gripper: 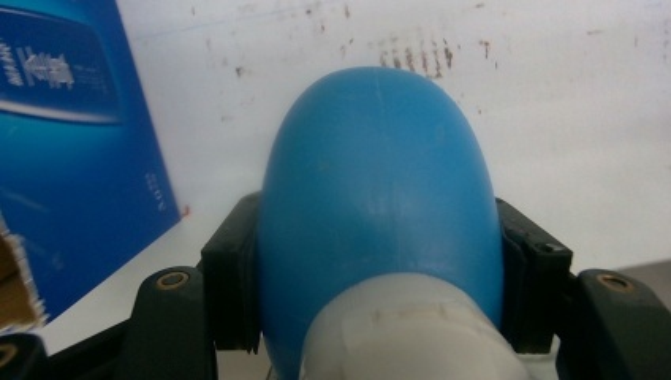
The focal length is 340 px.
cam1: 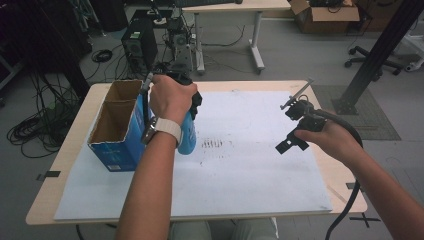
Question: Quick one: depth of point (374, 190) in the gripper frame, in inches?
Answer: 2.9 inches

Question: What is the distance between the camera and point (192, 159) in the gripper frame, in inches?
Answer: 12.1 inches

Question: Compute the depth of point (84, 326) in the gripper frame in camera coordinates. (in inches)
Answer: 13.4 inches

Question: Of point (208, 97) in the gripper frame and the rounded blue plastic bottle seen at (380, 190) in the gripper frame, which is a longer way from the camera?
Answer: point (208, 97) in the gripper frame

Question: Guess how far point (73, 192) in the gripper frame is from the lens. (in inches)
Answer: 7.6 inches

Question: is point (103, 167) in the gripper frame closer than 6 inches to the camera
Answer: no

